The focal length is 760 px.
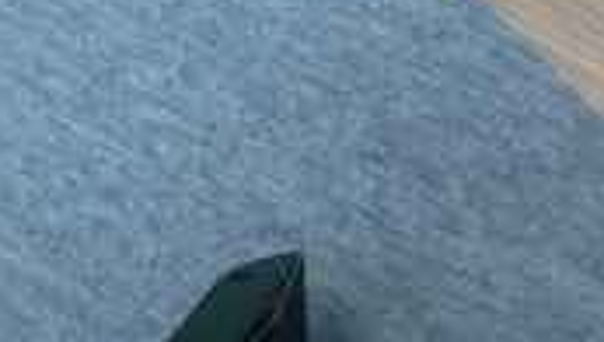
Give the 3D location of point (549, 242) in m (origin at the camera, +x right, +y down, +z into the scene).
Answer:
(0.035, 0.010, 0.102)

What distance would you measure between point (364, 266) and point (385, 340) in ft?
0.036

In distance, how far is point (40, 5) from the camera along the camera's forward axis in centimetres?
13.4

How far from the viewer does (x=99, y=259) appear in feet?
0.388

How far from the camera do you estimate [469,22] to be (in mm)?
115

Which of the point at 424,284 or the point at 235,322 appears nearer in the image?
the point at 235,322

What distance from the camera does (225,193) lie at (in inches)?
4.59

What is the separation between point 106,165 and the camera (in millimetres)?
123

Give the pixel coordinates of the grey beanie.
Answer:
(33, 134)

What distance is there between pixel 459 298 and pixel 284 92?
0.135 feet

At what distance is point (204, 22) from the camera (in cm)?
12.6

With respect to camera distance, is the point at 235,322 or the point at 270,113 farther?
the point at 270,113

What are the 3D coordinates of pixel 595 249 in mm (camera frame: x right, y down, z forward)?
(41, 11, 100)

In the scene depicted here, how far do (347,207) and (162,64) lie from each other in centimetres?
3.7

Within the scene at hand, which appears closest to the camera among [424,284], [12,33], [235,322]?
[235,322]

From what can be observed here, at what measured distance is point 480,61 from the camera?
113mm

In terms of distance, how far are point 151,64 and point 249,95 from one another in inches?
0.65

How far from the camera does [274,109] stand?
0.119 meters
